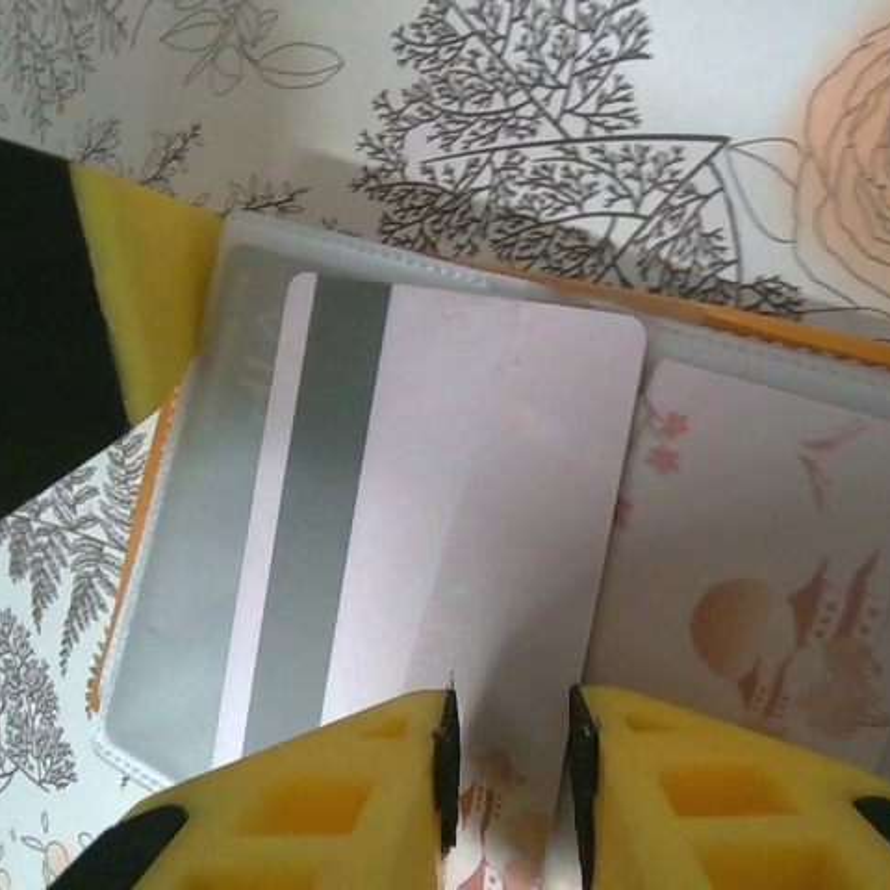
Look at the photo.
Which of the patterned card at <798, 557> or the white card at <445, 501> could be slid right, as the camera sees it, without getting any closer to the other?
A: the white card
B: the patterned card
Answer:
B
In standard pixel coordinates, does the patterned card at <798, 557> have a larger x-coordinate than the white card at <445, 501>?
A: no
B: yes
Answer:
B
